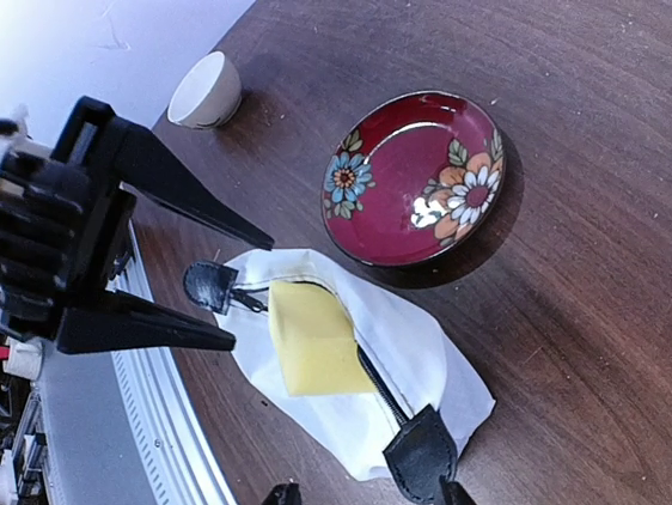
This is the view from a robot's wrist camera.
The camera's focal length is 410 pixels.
between the red plate at pixel [414, 178] and the yellow block at pixel [310, 326], the smaller one irl is the yellow block.
direction to move the yellow block at pixel [310, 326] to reach the red plate at pixel [414, 178], left or right: right
Pushing the white zip pouch at pixel [416, 367] to the red plate at pixel [414, 178] moves it, in depth from the camera, farther
The horizontal direction the white zip pouch at pixel [416, 367] must move in the image to reach the yellow block at pixel [310, 326] is left.
